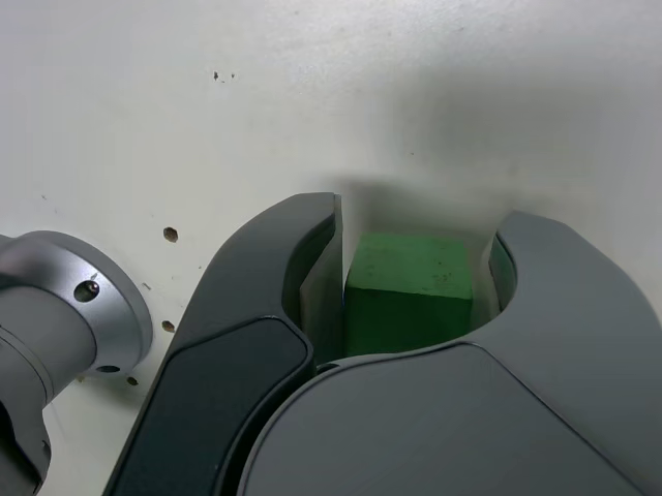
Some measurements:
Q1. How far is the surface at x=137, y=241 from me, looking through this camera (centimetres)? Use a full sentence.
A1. From the lens, the surface at x=137, y=241 is about 22.5 cm away.

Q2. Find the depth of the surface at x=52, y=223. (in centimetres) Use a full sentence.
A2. The estimated depth of the surface at x=52, y=223 from the camera is 23.4 cm.

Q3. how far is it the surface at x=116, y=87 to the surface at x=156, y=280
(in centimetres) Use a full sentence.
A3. The actual distance between the surface at x=116, y=87 and the surface at x=156, y=280 is close to 10.6 cm.

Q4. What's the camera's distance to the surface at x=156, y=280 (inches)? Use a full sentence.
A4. The range from the camera to the surface at x=156, y=280 is 9.3 in.

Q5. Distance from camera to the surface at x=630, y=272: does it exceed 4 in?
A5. Yes.

